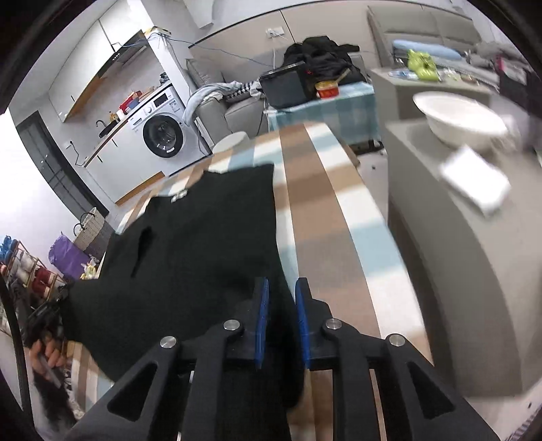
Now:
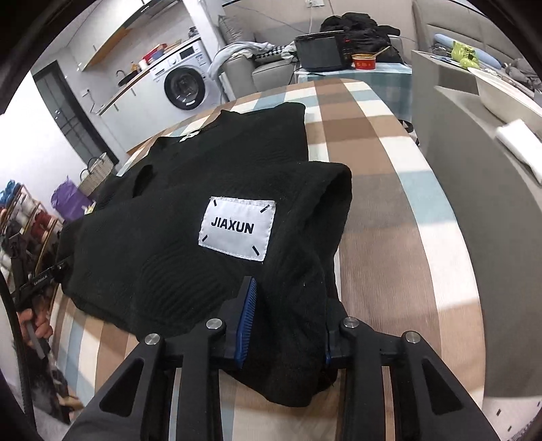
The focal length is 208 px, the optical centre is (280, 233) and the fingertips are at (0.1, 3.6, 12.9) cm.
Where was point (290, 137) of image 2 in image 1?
[262, 199]
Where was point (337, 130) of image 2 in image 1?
[300, 190]
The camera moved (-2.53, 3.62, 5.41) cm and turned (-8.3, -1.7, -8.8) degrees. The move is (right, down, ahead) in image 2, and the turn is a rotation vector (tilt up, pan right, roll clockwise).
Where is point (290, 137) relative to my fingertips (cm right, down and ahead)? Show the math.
Same point in image 1: (262, 199)
Lens distortion: too large to triangulate
Depth ≈ 24.6 cm
Right of the camera ≈ 1.2 cm
Down from the camera ≈ -12.3 cm
From the fingertips = (right, down, depth) − fingertips = (1.2, -12.3, 24.6) − (0.1, 3.6, 12.9) = (1.1, -15.9, 11.7) cm
Would closing now pinch that exact spot? no
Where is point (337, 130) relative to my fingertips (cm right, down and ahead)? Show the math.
Same point in image 1: (300, 190)
Lens distortion: too large to triangulate
Depth ≈ 25.7 cm
Right of the camera ≈ 8.0 cm
Down from the camera ≈ -14.4 cm
From the fingertips = (right, down, depth) − fingertips = (8.0, -14.4, 25.7) − (0.1, 3.6, 12.9) = (7.9, -18.0, 12.8) cm
Would closing now pinch that exact spot? no
